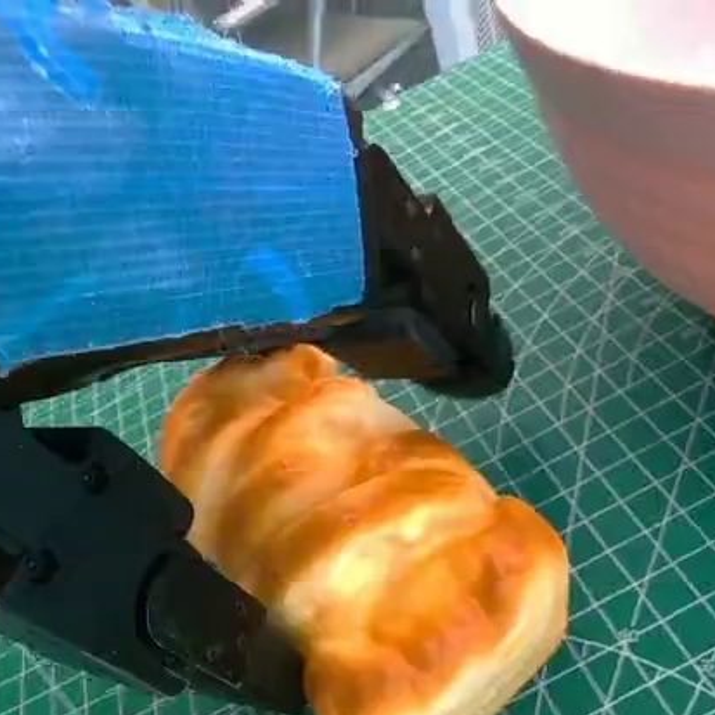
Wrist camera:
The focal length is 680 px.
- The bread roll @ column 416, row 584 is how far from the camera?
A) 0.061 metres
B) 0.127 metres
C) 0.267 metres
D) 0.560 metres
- B) 0.127 metres
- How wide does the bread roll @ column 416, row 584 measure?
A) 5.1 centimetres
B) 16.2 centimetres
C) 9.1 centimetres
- A) 5.1 centimetres
